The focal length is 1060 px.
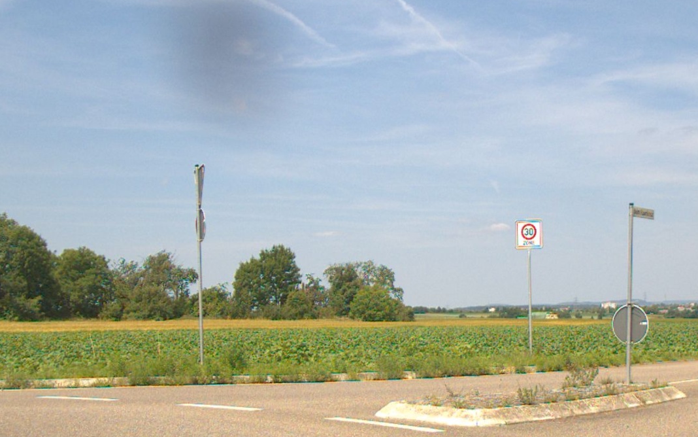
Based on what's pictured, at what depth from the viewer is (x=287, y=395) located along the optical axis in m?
16.7

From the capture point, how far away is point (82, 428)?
38.5 ft

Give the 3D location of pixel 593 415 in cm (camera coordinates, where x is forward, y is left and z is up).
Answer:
(1343, -316, -242)

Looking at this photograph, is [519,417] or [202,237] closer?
[519,417]

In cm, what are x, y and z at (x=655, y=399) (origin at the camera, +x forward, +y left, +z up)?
(1512, -448, -252)

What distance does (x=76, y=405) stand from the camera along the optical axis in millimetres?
15179

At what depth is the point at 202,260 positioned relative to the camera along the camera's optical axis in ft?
66.0

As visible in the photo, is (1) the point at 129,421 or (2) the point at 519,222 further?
(2) the point at 519,222

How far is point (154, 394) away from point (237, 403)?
2.35m

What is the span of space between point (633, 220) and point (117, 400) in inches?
330

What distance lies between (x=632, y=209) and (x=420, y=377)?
628cm

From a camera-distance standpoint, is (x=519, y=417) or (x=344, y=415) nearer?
(x=519, y=417)

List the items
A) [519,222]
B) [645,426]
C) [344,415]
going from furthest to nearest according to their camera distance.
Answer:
1. [519,222]
2. [344,415]
3. [645,426]

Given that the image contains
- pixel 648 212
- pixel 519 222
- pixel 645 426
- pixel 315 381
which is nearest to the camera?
pixel 645 426

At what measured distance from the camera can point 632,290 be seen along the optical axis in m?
16.3

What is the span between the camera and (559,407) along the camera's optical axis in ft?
43.1

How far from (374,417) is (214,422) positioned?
6.91 ft

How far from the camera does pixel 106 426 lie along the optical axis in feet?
38.7

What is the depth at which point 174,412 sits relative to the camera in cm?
1363

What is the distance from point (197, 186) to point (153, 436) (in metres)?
9.67

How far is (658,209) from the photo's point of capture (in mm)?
17035

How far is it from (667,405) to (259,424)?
608 centimetres

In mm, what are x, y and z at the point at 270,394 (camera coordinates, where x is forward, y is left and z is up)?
(16780, 1234, -2668)
